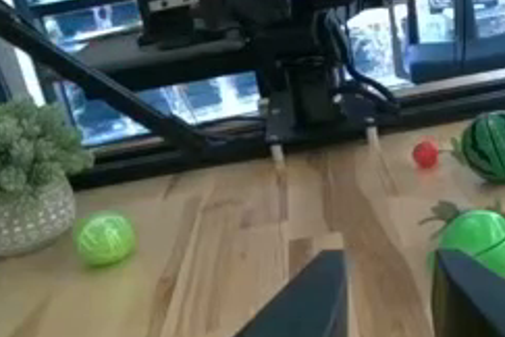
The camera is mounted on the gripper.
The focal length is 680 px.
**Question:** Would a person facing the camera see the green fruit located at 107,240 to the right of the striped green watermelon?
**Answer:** Yes

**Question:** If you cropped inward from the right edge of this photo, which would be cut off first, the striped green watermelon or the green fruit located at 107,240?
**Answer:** The striped green watermelon

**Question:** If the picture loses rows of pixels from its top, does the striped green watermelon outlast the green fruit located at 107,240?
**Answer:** No

